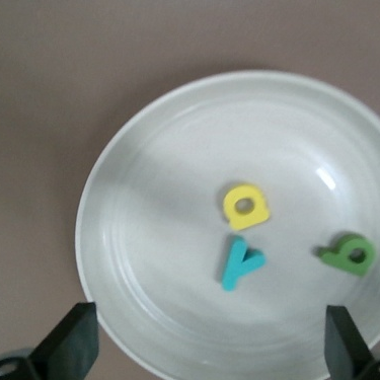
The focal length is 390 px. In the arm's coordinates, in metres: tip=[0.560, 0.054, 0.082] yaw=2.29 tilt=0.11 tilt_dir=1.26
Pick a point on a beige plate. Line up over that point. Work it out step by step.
Beige plate: at (157, 130)
Spot straight below the gripper: (214, 242)
Gap right in the picture ≈ -0.028 m
Gap up in the picture ≈ 0.071 m
Picture right, in the arm's axes = (cos(yaw), sin(yaw)) = (cos(2.29), sin(2.29)) = (-0.659, 0.752)
Picture up, in the arm's axes = (-sin(yaw), cos(yaw)) = (-0.752, -0.659)
Move = gap right × picture right + gap up × picture up = -0.028 × (-0.659, 0.752) + 0.071 × (-0.752, -0.659) = (-0.035, -0.068) m
Goal = tip + move = (0.560, 0.054) + (-0.035, -0.068) = (0.525, -0.014) m
Length of the move = √((-0.035)² + (-0.068)²) = 0.076 m
Lined up already (within 0.02 m)? 0.076 ≥ 0.02, so no
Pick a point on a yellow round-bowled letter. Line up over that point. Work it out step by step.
Yellow round-bowled letter: at (247, 206)
Spot straight below the gripper: (214, 242)
Gap right in the picture ≈ 0.021 m
Gap up in the picture ≈ 0.023 m
Picture right, in the arm's axes = (cos(yaw), sin(yaw)) = (cos(2.29), sin(2.29)) = (-0.659, 0.752)
Picture up, in the arm's axes = (-sin(yaw), cos(yaw)) = (-0.752, -0.659)
Move = gap right × picture right + gap up × picture up = 0.021 × (-0.659, 0.752) + 0.023 × (-0.752, -0.659) = (-0.031, 0.001) m
Goal = tip + move = (0.560, 0.054) + (-0.031, 0.001) = (0.529, 0.055) m
Length of the move = √((-0.031)² + 0.001²) = 0.031 m
Lined up already (within 0.02 m)? 0.031 ≥ 0.02, so no
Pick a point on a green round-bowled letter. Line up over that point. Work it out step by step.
Green round-bowled letter: at (349, 254)
Spot straight below the gripper: (214, 242)
Gap right in the picture ≈ 0.084 m
Gap up in the picture ≈ -0.011 m
Picture right, in the arm's axes = (cos(yaw), sin(yaw)) = (cos(2.29), sin(2.29)) = (-0.659, 0.752)
Picture up, in the arm's axes = (-sin(yaw), cos(yaw)) = (-0.752, -0.659)
Move = gap right × picture right + gap up × picture up = 0.084 × (-0.659, 0.752) + (-0.011) × (-0.752, -0.659) = (-0.047, 0.070) m
Goal = tip + move = (0.560, 0.054) + (-0.047, 0.070) = (0.513, 0.124) m
Length of the move = √((-0.047)² + 0.070²) = 0.084 m
Lined up already (within 0.02 m)? 0.084 ≥ 0.02, so no
